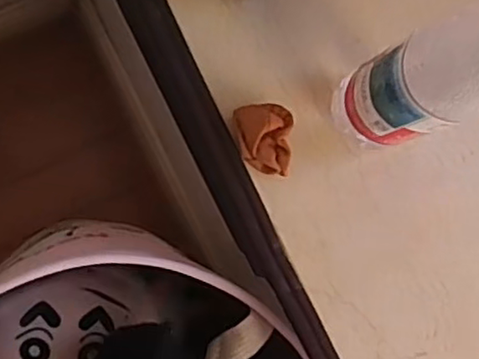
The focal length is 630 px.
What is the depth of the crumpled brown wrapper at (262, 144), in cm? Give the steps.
Opposite edges: (266, 102), (266, 175)
Physical size ≈ 5.4 cm
Size in the image = 175 - 102 = 73 px
Distance = focal length · physical size / size in the image = 630 · 5.4 / 73 = 46.6 cm
